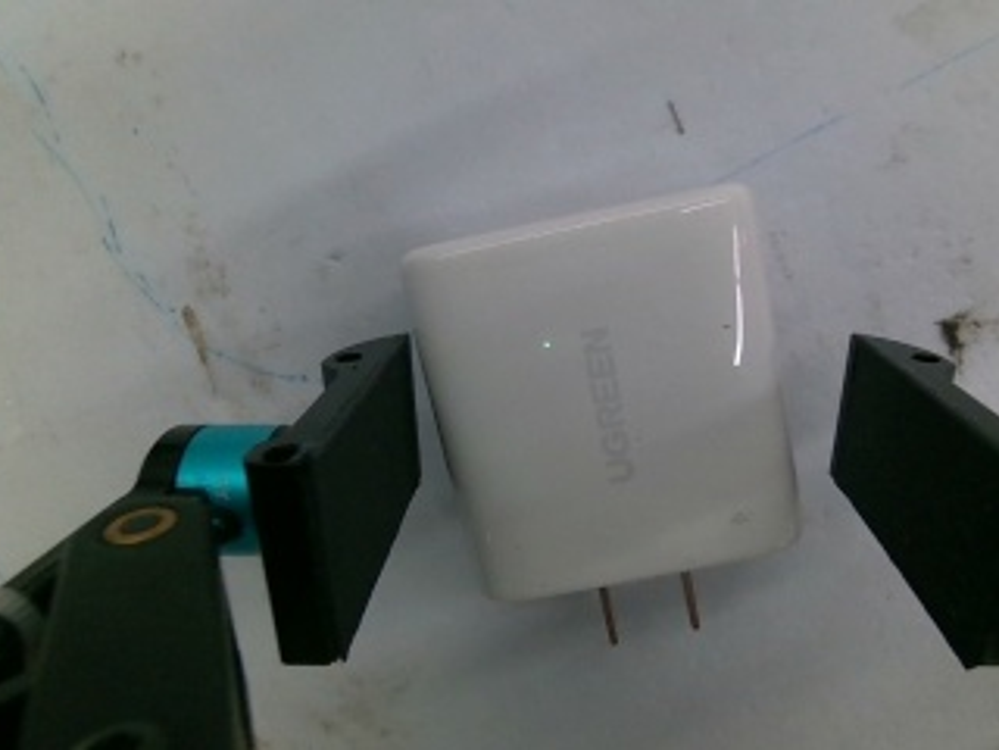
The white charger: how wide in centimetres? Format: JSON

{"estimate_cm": 4}

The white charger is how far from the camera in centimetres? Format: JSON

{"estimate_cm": 8}

